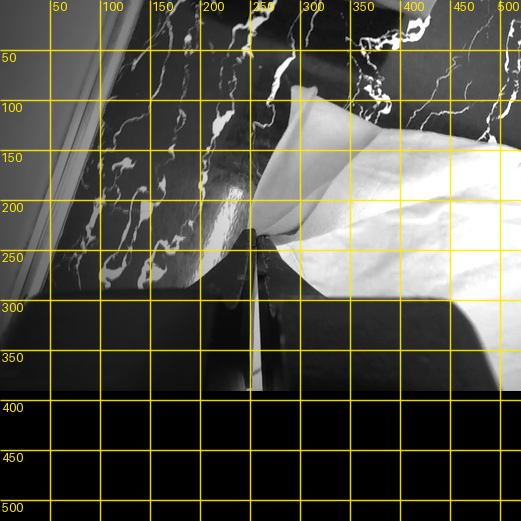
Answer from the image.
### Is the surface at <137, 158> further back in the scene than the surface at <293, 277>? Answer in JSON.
{"answer": true}

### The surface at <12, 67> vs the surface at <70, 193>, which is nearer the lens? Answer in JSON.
{"answer": "surface at <12, 67>"}

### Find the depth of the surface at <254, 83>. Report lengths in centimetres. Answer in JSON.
{"answer_cm": 29.1}

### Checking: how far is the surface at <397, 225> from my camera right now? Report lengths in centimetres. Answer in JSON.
{"answer_cm": 28.2}

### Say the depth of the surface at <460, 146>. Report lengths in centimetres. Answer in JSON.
{"answer_cm": 24.0}

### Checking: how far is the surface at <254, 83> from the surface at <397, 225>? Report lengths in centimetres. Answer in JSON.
{"answer_cm": 18.2}

